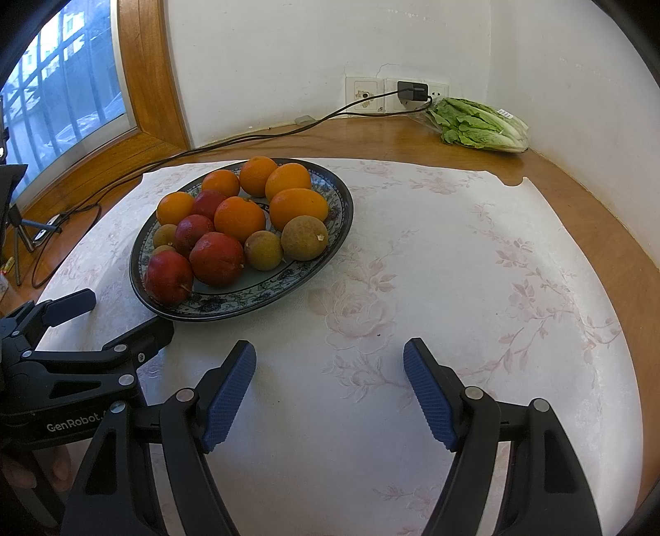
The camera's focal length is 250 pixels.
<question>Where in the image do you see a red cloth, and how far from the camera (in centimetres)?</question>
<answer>red cloth not visible</answer>
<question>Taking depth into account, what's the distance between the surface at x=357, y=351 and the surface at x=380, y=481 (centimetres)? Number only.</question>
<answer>6.7</answer>
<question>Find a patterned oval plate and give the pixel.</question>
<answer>x=338, y=215</answer>
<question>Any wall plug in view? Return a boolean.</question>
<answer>true</answer>
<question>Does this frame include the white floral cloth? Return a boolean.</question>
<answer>true</answer>
